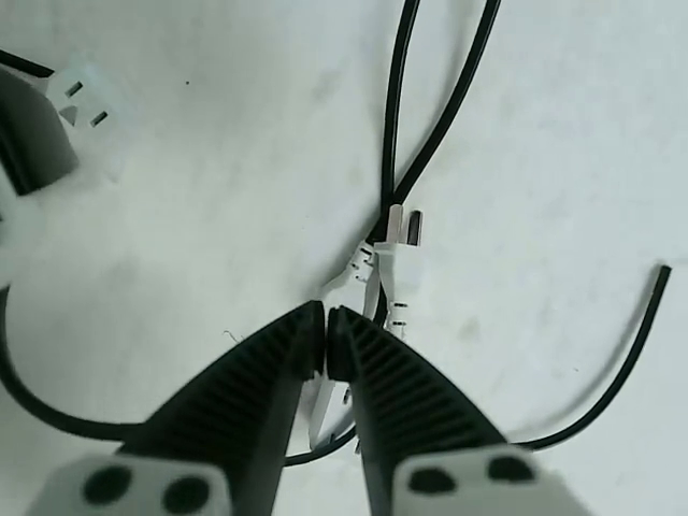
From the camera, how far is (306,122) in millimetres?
202

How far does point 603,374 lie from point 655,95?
0.428ft

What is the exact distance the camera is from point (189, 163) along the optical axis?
20.4 centimetres

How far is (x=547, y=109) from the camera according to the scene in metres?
0.205

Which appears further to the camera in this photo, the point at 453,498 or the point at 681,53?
the point at 681,53

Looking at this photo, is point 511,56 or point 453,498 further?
point 511,56

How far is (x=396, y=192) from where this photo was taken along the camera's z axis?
0.685 ft

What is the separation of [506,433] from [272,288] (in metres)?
0.139

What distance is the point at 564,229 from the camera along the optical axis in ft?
0.724

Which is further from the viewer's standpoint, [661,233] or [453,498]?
[661,233]

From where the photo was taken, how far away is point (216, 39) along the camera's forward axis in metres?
0.193

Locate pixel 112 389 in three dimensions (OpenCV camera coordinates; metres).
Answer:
(-0.105, 0.064, 0.228)

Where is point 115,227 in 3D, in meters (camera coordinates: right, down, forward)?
(-0.095, -0.010, 0.209)

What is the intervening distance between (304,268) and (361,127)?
2.59 inches

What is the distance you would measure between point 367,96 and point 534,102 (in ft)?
0.229

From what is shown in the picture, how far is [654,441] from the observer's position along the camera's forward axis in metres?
0.251

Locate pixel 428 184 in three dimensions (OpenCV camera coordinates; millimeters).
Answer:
(39, -29, 211)

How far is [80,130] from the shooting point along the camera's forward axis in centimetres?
19.8

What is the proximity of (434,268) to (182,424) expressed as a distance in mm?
154

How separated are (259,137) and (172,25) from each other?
53mm

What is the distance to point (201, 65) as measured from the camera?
0.639 feet
